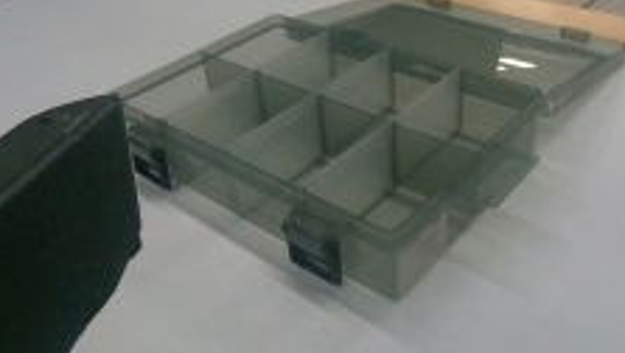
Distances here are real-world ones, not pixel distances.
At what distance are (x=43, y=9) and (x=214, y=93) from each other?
334 millimetres

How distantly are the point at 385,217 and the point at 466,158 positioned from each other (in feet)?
0.171

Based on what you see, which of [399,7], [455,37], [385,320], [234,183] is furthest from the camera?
[399,7]

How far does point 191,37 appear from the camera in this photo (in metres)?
0.495

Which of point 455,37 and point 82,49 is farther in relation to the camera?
point 82,49

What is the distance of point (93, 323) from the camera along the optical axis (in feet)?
0.878

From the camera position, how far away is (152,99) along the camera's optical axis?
36.0 centimetres

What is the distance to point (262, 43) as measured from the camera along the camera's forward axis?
0.401 meters

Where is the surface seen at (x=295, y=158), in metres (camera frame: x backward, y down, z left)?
(-0.323, -0.010, 0.008)

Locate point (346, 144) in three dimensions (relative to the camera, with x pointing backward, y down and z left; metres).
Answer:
(-0.324, -0.017, -0.019)

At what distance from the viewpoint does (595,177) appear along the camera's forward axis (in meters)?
0.298

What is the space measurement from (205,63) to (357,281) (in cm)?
18.0

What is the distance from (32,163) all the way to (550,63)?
1.246ft

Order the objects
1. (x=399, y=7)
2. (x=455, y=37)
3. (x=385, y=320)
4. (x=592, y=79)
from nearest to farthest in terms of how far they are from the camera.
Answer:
(x=385, y=320) → (x=592, y=79) → (x=455, y=37) → (x=399, y=7)

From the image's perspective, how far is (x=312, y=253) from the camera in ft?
0.837

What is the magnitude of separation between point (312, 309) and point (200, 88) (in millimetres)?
179

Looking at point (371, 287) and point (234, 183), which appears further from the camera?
point (234, 183)

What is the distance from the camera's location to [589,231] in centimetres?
26.9

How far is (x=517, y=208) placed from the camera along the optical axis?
28.9 cm

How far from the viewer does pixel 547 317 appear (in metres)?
0.236

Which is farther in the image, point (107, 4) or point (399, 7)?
point (107, 4)

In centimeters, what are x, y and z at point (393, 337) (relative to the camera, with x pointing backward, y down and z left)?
(-23.9, 6.2, -3.2)

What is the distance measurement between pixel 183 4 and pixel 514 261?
0.411 meters
